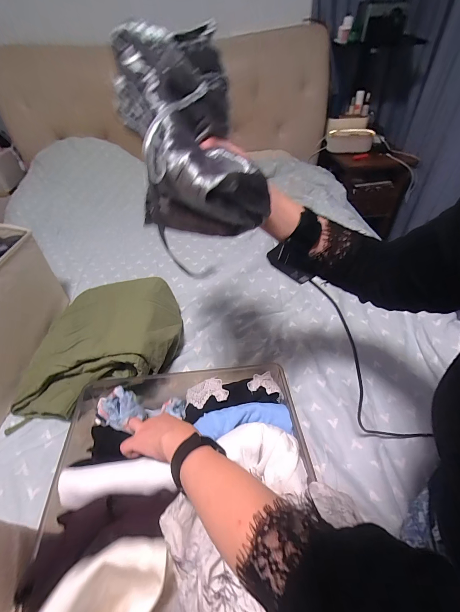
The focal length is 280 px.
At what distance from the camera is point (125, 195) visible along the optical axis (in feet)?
4.202

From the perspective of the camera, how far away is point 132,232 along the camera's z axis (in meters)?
1.147

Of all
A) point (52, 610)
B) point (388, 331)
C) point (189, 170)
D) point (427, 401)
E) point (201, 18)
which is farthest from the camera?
point (388, 331)

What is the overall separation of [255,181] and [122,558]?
452 millimetres

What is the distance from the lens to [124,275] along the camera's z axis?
3.145 feet

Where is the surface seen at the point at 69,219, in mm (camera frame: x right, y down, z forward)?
(-702, -378, 1223)

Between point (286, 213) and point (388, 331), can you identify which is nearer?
point (286, 213)

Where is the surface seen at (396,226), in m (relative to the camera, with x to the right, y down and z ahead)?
(0.934, -0.448, 1.564)

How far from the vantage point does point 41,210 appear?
1287 millimetres

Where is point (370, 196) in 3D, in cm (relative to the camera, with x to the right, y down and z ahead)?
(79.1, -61.5, 156.5)

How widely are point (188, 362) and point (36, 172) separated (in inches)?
54.20

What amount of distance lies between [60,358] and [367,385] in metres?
0.646

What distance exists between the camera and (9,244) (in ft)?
2.144

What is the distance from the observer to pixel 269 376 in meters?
0.518

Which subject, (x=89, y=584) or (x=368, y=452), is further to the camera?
(x=368, y=452)

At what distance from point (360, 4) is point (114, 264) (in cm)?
168.4

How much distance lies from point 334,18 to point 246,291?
149.9 centimetres

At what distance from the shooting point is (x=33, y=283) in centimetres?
72.7

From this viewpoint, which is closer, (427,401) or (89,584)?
(89,584)

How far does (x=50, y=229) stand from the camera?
1.206 meters

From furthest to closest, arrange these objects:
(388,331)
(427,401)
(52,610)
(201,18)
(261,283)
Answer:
(261,283) → (388,331) → (427,401) → (52,610) → (201,18)

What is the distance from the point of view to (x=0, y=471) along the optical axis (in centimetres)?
49.0

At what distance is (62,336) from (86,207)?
32.25 inches
